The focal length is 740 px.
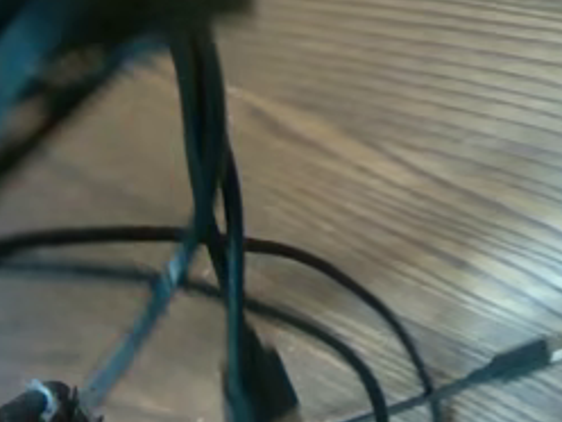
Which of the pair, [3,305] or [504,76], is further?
[3,305]

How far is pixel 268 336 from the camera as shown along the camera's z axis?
1.222 feet

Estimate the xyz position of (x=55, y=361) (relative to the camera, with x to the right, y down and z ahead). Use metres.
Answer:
(-0.118, 0.081, 0.434)

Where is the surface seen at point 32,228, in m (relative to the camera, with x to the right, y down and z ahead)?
(-0.137, 0.009, 0.453)

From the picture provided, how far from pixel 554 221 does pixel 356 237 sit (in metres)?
0.094

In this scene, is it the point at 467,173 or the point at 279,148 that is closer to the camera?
the point at 467,173

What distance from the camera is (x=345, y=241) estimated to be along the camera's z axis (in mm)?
359

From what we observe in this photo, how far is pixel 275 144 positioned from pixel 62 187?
137 millimetres

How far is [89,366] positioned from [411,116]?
21.8 cm

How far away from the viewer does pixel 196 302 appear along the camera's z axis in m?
0.395

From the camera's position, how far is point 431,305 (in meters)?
0.334

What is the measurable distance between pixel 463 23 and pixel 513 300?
0.437ft

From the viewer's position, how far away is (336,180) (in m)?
0.364

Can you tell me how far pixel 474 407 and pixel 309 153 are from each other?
0.145m

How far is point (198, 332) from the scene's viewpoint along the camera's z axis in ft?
1.287

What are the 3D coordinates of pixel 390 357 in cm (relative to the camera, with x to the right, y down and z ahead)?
(5.2, 6.7, 34.1)

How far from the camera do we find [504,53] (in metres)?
0.330

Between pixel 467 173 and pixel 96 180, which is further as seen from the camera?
pixel 96 180

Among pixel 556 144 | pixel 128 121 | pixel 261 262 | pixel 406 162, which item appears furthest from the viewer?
pixel 128 121

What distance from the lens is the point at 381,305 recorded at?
1.135 feet

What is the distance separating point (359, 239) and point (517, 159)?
85 mm

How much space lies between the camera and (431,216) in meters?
0.339

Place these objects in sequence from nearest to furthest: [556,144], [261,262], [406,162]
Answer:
[556,144]
[406,162]
[261,262]
